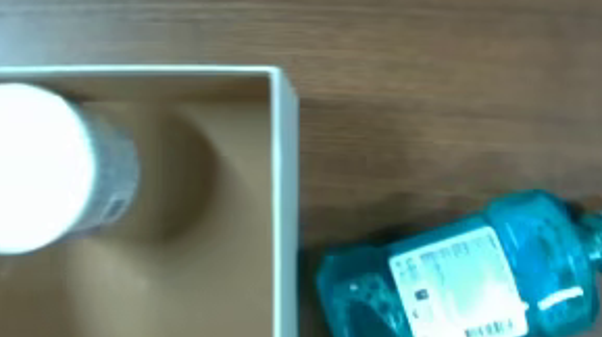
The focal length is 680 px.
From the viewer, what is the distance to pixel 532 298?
1.089 feet

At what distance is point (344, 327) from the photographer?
335 mm

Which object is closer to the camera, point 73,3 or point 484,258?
point 484,258

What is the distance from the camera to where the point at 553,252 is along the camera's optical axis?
335mm

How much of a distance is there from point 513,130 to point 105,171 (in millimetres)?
222

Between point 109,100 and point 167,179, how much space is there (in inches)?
2.22

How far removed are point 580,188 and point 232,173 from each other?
195 millimetres

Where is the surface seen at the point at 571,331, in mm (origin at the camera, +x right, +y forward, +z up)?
(135, 342, -81)

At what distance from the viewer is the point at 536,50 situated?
0.38 meters

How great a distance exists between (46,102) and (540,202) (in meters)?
0.25

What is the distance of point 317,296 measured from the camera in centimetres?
38.5

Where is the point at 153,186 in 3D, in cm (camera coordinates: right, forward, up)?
(-8.6, 39.4, -1.0)

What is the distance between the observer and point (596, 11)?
1.244 ft

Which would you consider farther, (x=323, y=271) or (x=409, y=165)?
(x=409, y=165)

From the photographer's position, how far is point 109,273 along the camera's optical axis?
0.40 meters

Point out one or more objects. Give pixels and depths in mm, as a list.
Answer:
- teal mouthwash bottle [465, 296]: 331 mm

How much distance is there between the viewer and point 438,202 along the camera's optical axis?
38.3 centimetres
